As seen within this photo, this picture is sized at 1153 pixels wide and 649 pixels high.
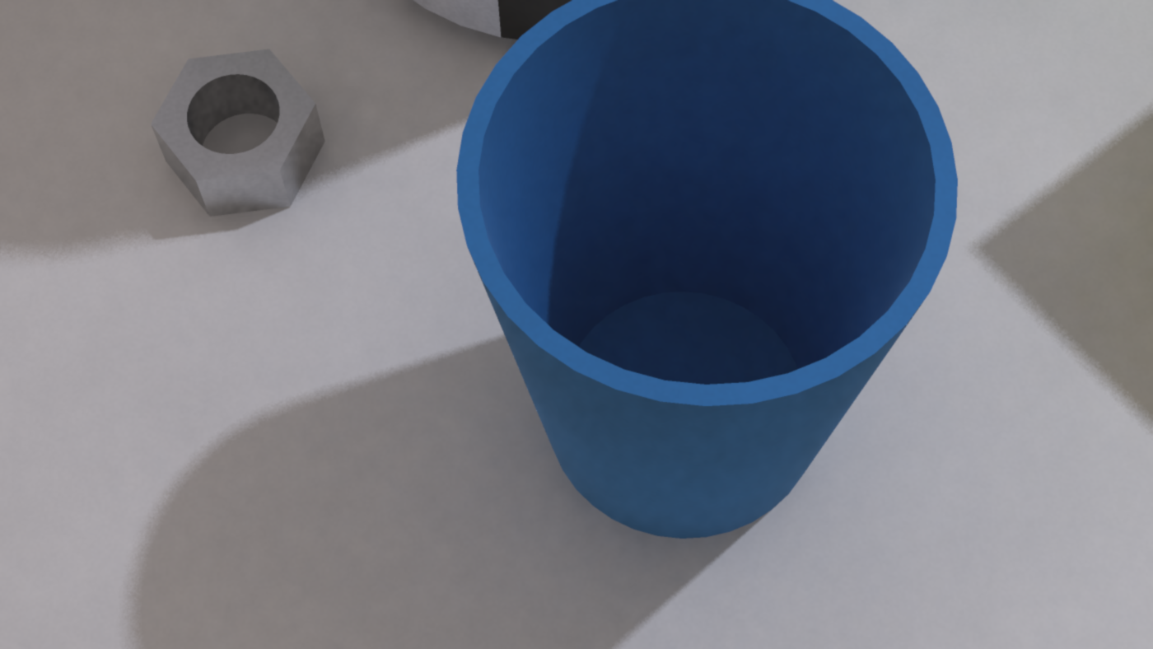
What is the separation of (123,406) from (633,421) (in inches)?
4.56

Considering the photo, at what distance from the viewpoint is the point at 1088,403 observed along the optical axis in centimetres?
33.5

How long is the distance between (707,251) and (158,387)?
0.099 m

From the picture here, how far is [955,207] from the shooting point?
258 millimetres

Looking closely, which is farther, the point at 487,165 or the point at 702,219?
the point at 702,219

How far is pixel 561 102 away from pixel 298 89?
81 millimetres

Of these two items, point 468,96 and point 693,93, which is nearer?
point 693,93

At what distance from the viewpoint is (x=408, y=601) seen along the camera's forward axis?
0.321 m

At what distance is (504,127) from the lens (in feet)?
0.891

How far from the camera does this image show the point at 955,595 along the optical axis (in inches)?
12.62

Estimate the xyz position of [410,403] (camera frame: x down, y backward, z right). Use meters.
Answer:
(0.014, -0.336, -0.029)

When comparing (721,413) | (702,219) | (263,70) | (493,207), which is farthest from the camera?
(263,70)

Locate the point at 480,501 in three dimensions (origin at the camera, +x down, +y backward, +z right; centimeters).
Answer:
(3.0, -32.8, -1.6)

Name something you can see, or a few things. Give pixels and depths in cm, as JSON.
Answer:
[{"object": "nut", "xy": [226, 97], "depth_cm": 35.5}]

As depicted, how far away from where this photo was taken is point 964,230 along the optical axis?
0.350m

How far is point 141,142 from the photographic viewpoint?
0.359 metres

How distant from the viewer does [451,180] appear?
0.355 meters

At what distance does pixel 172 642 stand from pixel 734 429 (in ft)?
0.371
